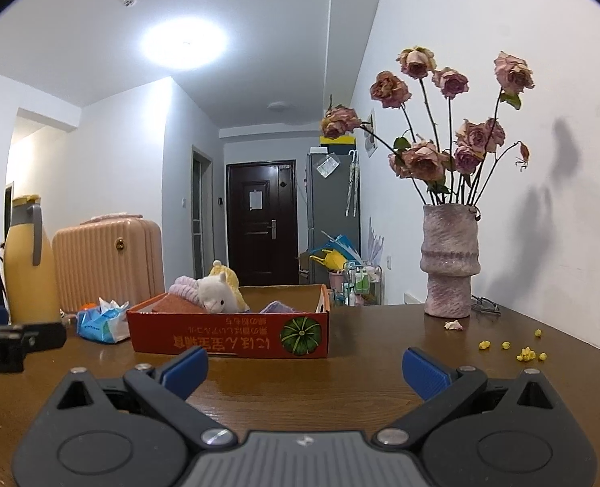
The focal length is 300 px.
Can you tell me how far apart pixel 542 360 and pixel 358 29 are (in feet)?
8.325

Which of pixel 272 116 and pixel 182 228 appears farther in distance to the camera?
pixel 272 116

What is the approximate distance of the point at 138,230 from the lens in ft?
2.017

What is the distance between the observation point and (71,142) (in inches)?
108.16

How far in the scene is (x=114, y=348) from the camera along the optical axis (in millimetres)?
430

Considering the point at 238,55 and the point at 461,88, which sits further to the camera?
the point at 238,55

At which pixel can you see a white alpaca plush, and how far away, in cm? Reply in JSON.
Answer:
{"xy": [215, 292], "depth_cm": 41.9}

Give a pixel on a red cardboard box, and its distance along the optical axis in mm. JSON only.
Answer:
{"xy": [229, 336], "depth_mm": 413}

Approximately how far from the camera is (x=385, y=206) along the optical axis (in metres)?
2.048

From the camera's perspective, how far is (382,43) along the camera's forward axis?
1.698 meters

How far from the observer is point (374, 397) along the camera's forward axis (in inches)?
11.58

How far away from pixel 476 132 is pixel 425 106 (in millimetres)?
870

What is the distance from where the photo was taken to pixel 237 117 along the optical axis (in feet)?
13.967

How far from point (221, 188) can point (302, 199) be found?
1354 mm

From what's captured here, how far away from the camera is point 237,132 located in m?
4.642

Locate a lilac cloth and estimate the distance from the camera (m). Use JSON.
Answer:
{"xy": [276, 308], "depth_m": 0.439}

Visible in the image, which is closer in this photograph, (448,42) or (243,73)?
(448,42)

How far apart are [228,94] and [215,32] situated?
1.345m

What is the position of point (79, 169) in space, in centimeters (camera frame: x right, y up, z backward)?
(-257.6, 95.3, -274.4)

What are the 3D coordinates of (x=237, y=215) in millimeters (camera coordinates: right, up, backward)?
(-1058, 482, -4983)
